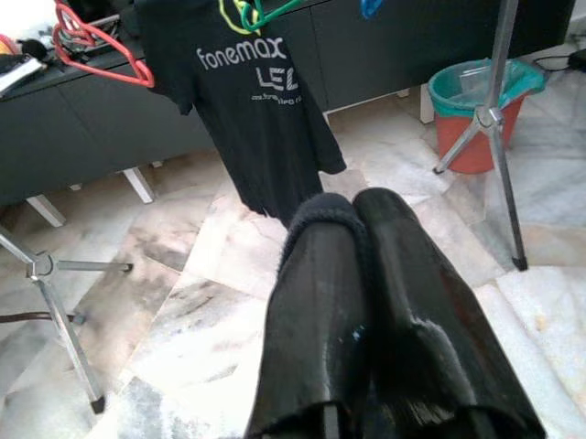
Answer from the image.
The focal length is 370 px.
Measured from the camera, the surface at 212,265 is 116.2cm away.
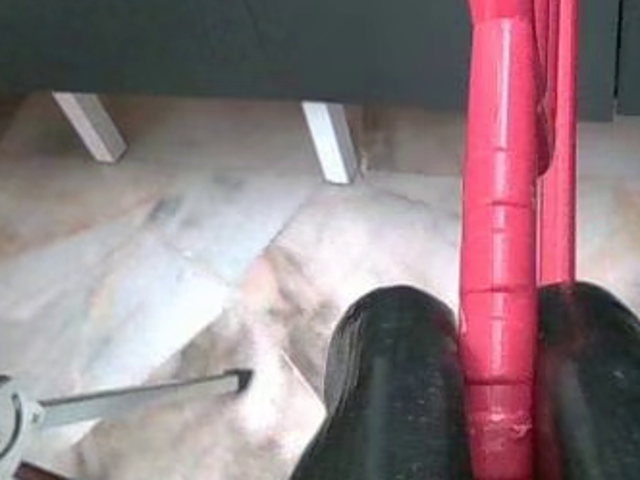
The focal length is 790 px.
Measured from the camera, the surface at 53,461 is 93.8cm away.
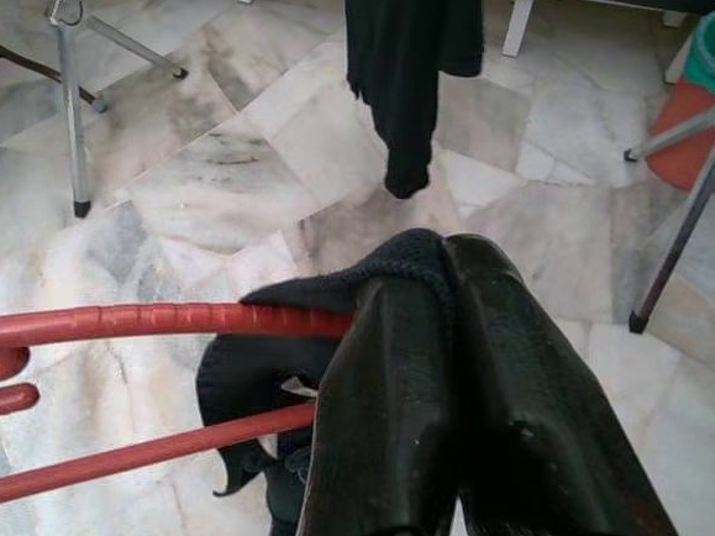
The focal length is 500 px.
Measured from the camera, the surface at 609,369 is 85.3cm away.
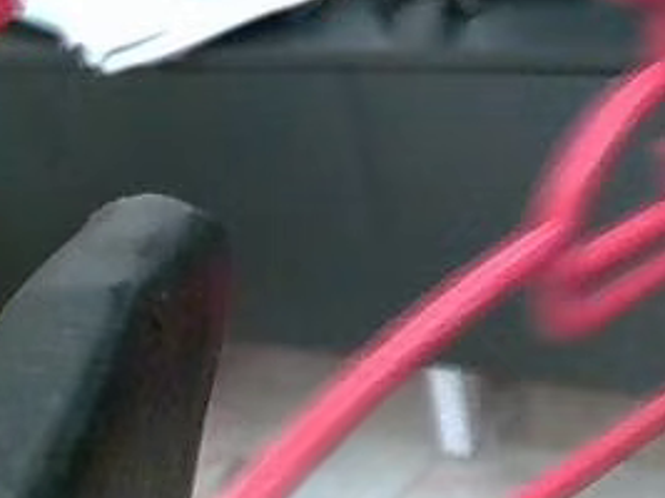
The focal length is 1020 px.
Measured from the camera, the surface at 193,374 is 9.1cm away.
